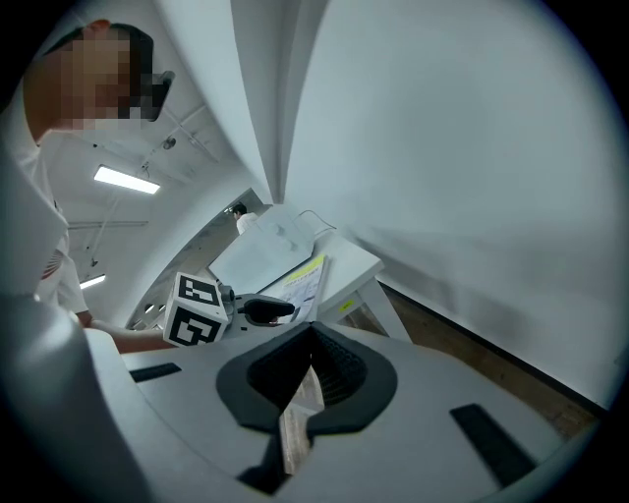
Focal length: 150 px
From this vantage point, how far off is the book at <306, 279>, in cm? That's 42.1 cm.
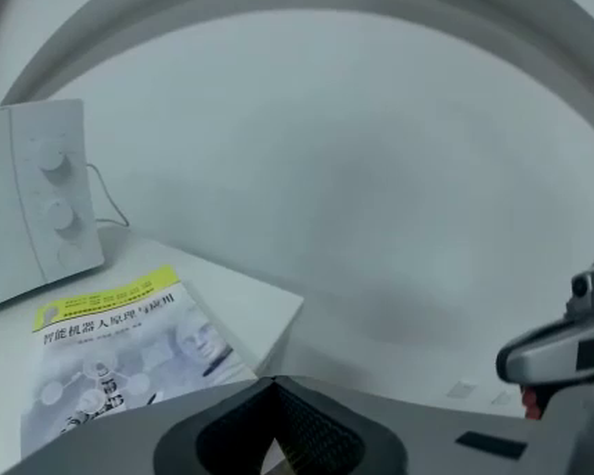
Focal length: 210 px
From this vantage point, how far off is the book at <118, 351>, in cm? That's 12.9 cm.
